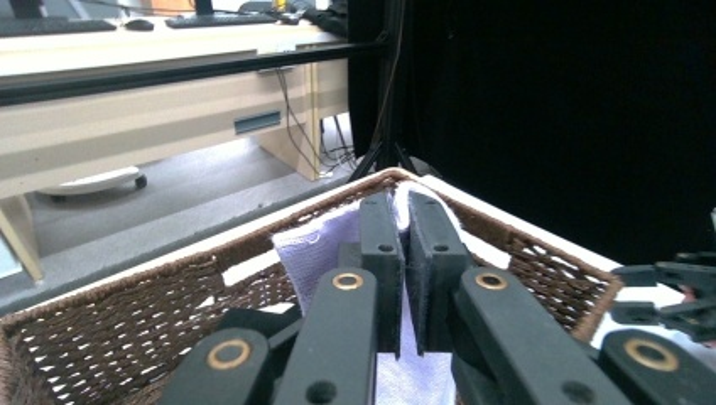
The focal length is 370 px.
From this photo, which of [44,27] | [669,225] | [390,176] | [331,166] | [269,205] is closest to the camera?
[390,176]

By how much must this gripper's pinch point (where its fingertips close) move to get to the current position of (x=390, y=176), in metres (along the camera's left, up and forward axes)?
(-0.030, 0.040, 0.337)

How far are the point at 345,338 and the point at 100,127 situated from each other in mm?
1523

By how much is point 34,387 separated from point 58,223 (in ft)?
5.597

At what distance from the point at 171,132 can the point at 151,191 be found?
21.28 inches

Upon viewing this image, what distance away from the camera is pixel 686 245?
103.7cm

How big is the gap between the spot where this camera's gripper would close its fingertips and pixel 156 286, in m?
0.272

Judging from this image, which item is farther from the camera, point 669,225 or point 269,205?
point 269,205

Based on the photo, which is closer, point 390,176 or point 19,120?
point 390,176

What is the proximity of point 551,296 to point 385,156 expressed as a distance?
1.405 meters

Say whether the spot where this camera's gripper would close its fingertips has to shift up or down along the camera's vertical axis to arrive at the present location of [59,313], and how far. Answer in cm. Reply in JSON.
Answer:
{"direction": "down", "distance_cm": 7.4}

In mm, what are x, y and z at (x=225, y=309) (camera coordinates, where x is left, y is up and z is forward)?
(130, -105, 358)

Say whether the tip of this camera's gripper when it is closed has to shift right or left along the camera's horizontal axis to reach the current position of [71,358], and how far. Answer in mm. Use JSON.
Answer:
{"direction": "left", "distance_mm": 234}

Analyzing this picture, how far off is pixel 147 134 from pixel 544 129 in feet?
4.714

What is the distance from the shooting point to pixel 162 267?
0.999ft

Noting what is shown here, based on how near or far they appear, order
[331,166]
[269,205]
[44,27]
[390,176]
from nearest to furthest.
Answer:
[390,176] → [44,27] → [269,205] → [331,166]

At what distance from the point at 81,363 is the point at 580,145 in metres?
1.338

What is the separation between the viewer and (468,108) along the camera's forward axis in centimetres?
148.8

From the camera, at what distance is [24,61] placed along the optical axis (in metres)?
1.023

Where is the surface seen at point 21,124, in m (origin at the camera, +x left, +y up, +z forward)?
(1.040, 0.243, 1.122)

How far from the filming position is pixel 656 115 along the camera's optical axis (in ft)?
3.316

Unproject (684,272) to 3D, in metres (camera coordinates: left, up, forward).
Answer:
(-0.320, -0.069, 0.357)

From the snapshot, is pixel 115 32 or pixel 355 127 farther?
pixel 355 127

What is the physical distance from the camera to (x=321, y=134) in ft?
6.200

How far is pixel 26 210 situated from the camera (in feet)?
5.104

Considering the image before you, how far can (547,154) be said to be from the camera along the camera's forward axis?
127.6 centimetres

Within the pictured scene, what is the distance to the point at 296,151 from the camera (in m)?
1.941
